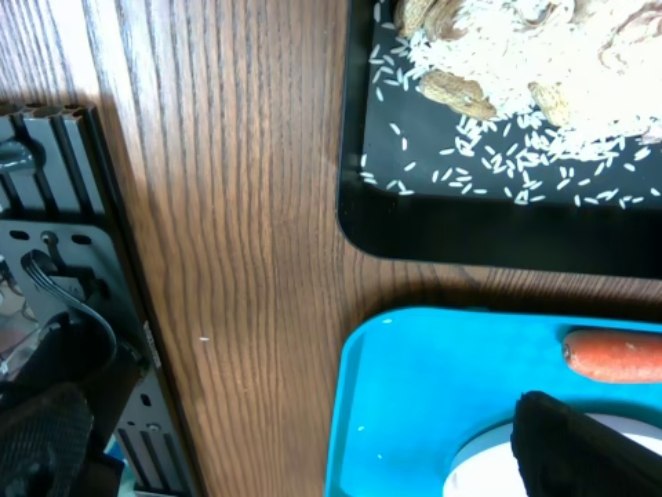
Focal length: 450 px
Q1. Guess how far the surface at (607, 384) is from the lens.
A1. 30.3 centimeters

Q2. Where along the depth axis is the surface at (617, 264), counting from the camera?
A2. 20.2 centimeters

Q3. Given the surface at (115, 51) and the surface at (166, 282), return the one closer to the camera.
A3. the surface at (115, 51)

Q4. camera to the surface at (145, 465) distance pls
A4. 40.0 centimeters

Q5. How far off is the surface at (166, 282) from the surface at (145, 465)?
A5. 22.6 centimeters

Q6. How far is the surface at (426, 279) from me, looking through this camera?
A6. 26.3 centimeters

